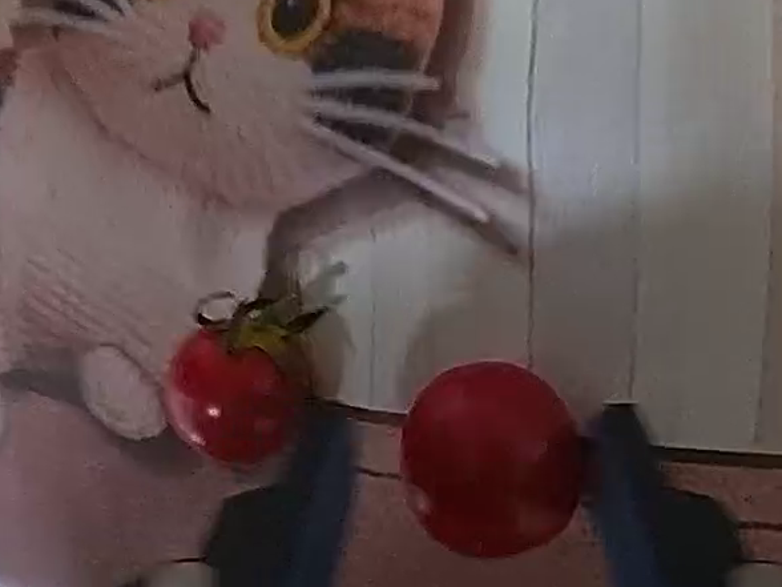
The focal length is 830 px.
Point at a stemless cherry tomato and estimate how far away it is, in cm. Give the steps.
Position in the image: (492, 478)
Edges: (404, 480), (578, 439)
Apparent size = √((578 - 404)² + (480 - 439)²) = 179 px
Physical size ≈ 2.7 cm
Distance = focal length × physical size / apparent size = 830 × 2.7 / 179 = 12.5 cm
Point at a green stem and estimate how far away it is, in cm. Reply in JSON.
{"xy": [261, 329], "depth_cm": 14.8}
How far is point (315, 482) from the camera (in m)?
0.09
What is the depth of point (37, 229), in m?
0.18
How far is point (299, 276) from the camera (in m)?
0.15
